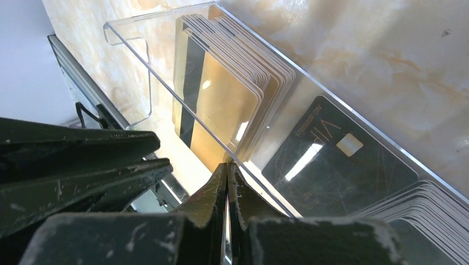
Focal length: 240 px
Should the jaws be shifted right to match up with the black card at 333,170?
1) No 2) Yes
2)
